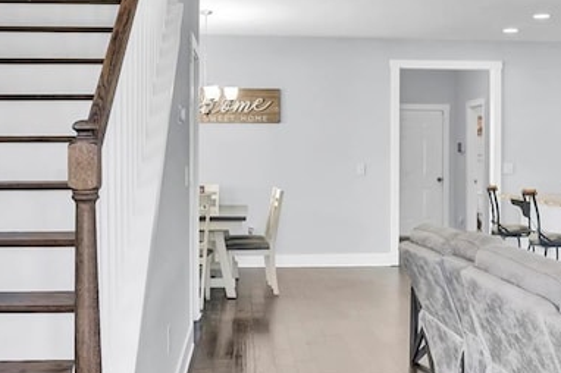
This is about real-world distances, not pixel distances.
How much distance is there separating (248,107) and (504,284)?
5.79 metres

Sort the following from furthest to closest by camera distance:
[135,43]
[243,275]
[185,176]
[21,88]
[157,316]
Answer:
[243,275]
[185,176]
[21,88]
[157,316]
[135,43]

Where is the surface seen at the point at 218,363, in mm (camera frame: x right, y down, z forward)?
(-369, 1052, 4476)

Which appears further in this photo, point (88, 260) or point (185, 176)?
point (185, 176)

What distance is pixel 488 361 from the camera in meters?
2.91

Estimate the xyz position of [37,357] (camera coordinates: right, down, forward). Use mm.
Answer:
(-786, 554, 2465)

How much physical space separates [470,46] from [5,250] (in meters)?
6.75

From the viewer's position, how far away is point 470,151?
10228 millimetres

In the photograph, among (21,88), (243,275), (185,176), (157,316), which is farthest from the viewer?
(243,275)

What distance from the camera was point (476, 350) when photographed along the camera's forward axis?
3.07 meters

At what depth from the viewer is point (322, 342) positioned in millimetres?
4971

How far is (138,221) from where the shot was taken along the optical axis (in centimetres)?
236

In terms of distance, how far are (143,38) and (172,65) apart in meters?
0.63

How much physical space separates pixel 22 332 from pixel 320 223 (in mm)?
5986

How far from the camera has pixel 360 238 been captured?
27.3 feet

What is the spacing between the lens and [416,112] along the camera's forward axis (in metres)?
11.1

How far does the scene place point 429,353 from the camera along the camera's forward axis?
3903 millimetres

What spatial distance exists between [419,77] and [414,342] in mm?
7243

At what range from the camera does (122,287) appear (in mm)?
2097

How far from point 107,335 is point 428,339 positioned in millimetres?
2335

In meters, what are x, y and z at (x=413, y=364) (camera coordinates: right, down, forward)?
(0.78, 1.05, 4.36)

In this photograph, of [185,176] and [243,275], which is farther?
[243,275]
